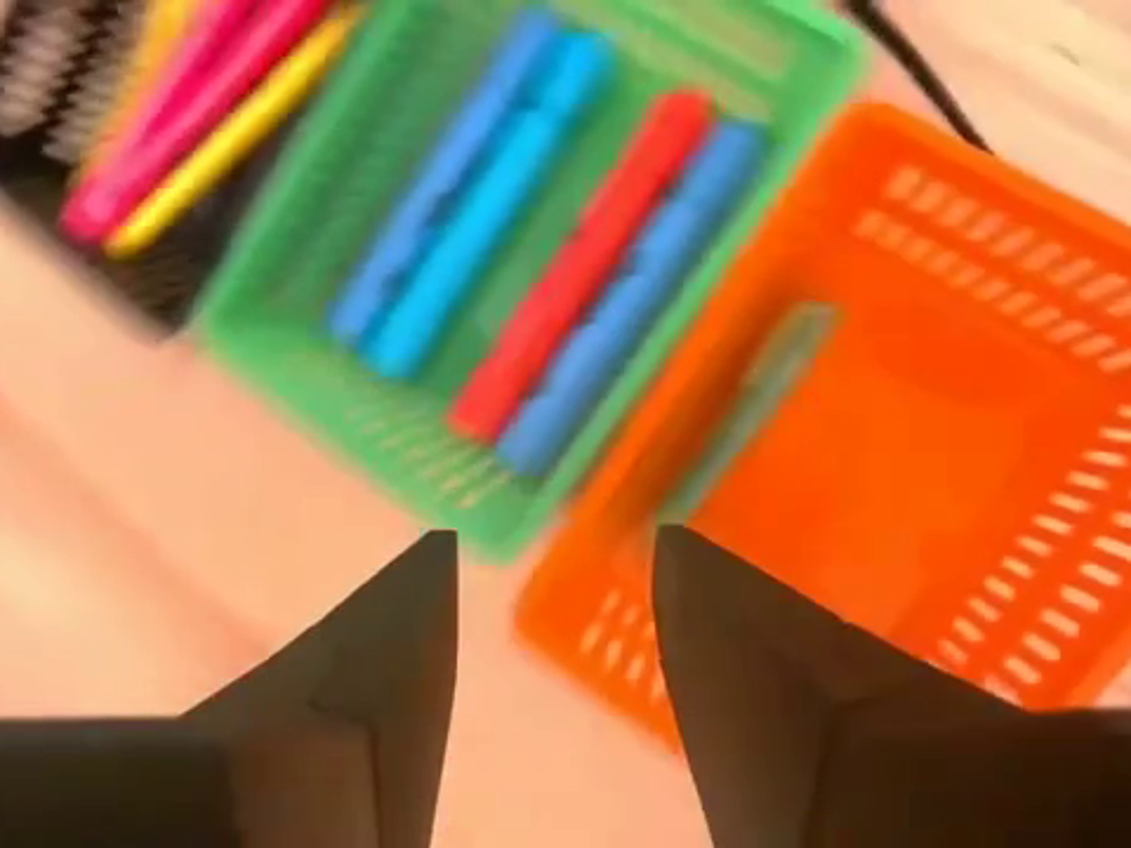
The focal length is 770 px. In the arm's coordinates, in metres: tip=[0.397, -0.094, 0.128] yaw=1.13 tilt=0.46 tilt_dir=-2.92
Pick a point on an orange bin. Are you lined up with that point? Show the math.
Orange bin: at (983, 486)
Where the gripper would land: (631, 500)
Offset right in the image ≈ 0.093 m
Offset up in the image ≈ 0.002 m
Image right, in the arm's axes = (cos(yaw), sin(yaw)) = (cos(1.13), sin(1.13)) = (0.427, 0.904)
Image up, in the arm's axes = (-sin(yaw), cos(yaw)) = (-0.904, 0.427)
Move = offset right × image right + offset up × image up = 0.093 × (0.427, 0.904) + 0.002 × (-0.904, 0.427) = (0.038, 0.085) m
Target = tip + move = (0.397, -0.094) + (0.038, 0.085) = (0.435, -0.009) m
Distance to move = √(0.038² + 0.085²) = 0.093 m
Lined up (within 0.02 m)? 0.093 ≥ 0.02, so no
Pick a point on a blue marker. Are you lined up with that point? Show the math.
Blue marker: at (708, 191)
Where the gripper would land: (631, 500)
Offset right in the image ≈ 0.018 m
Offset up in the image ≈ 0.087 m
Image right, in the arm's axes = (cos(yaw), sin(yaw)) = (cos(1.13), sin(1.13)) = (0.427, 0.904)
Image up, in the arm's axes = (-sin(yaw), cos(yaw)) = (-0.904, 0.427)
Move = offset right × image right + offset up × image up = 0.018 × (0.427, 0.904) + 0.087 × (-0.904, 0.427) = (-0.071, 0.053) m
Target = tip + move = (0.397, -0.094) + (-0.071, 0.053) = (0.326, -0.041) m
Distance to move = √((-0.071)² + 0.053²) = 0.089 m
Lined up (within 0.02 m)? 0.089 ≥ 0.02, so no
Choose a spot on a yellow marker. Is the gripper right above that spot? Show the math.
Yellow marker: at (298, 71)
Where the gripper would land: (631, 500)
Offset right in the image ≈ -0.109 m
Offset up in the image ≈ 0.134 m
Image right, in the arm's axes = (cos(yaw), sin(yaw)) = (cos(1.13), sin(1.13)) = (0.427, 0.904)
Image up, in the arm's axes = (-sin(yaw), cos(yaw)) = (-0.904, 0.427)
Move = offset right × image right + offset up × image up = -0.109 × (0.427, 0.904) + 0.134 × (-0.904, 0.427) = (-0.168, -0.041) m
Target = tip + move = (0.397, -0.094) + (-0.168, -0.041) = (0.229, -0.135) m
Distance to move = √((-0.168)² + (-0.041)²) = 0.173 m
Lined up (within 0.02 m)? 0.173 ≥ 0.02, so no
